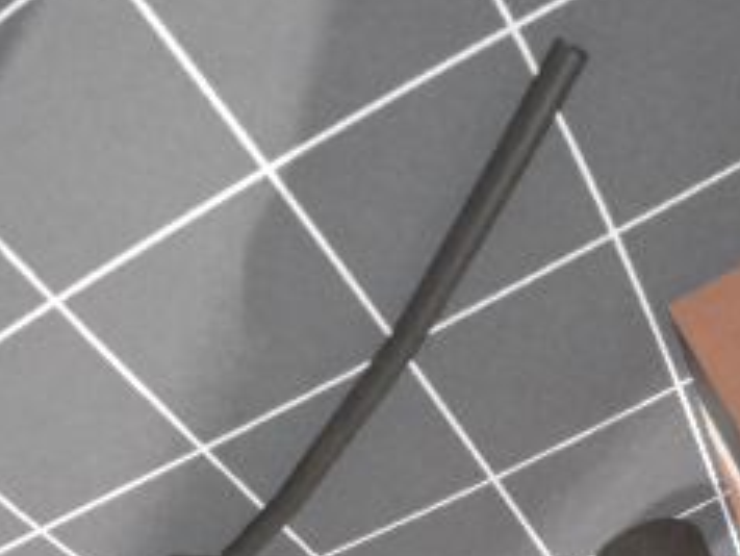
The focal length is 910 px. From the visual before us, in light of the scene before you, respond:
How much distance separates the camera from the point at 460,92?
0.121 m

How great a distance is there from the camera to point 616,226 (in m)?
0.138

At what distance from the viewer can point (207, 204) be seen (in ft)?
0.412

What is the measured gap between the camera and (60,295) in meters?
0.130

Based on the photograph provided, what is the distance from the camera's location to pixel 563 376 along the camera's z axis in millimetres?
154

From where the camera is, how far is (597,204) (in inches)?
5.31
